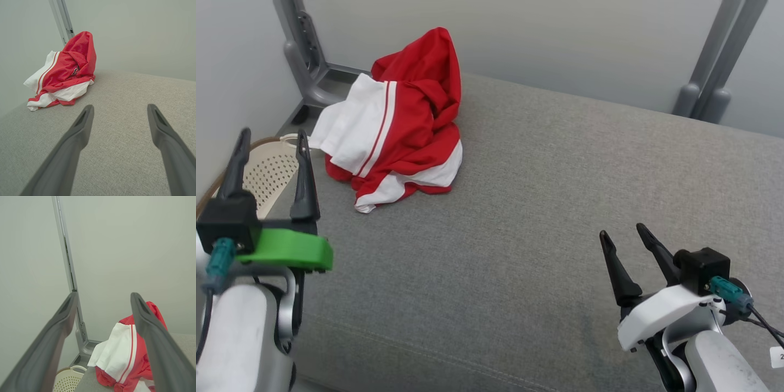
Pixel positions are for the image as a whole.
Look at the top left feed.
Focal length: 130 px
check: width of the garment at x=64, y=72 < 20 centimetres? No
Depth to the garment at x=64, y=72, please. Use a full sentence. Relative to the camera, the garment at x=64, y=72 sits at a depth of 38.6 centimetres.
